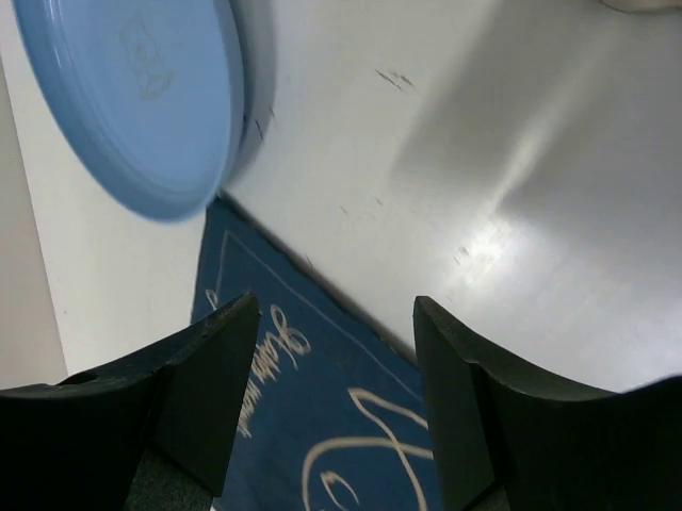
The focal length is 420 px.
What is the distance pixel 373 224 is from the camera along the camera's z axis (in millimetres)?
212

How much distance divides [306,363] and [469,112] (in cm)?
20.0

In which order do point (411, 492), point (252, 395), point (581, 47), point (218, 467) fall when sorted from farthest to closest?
point (252, 395), point (411, 492), point (581, 47), point (218, 467)

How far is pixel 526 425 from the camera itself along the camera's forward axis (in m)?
0.054

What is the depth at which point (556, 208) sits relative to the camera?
0.526ft

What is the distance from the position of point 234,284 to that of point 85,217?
0.691ft

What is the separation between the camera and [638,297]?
0.157 meters

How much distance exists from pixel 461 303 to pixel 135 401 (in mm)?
161

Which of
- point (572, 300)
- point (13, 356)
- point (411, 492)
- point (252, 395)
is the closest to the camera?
point (572, 300)

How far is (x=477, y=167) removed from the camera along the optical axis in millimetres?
171

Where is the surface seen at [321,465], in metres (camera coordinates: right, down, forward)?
(-0.024, 0.174, 0.339)

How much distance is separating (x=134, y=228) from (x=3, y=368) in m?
0.425

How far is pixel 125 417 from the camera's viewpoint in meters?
0.064

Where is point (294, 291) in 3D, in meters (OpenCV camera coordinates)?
(-0.035, 0.025, 0.265)

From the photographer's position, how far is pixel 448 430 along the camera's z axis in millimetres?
98

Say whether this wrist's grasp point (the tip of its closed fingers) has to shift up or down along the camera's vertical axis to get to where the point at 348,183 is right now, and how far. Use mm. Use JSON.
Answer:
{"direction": "up", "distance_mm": 54}

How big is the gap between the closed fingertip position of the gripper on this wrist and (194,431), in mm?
68

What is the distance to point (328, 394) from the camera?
0.292 m

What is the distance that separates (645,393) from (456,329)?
0.071 metres

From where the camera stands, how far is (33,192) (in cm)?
45.3

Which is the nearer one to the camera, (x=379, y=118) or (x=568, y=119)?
(x=568, y=119)

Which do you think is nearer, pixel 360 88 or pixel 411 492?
pixel 360 88

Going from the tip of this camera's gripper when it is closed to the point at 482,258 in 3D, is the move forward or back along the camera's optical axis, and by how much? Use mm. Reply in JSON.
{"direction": "forward", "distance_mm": 37}

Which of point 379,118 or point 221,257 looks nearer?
point 379,118

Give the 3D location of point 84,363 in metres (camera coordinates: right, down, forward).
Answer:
(-0.393, 0.165, 0.612)

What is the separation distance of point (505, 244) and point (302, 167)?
11.1 centimetres

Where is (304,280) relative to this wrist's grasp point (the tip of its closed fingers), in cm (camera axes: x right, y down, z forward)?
(-2.2, -0.2, 10.6)
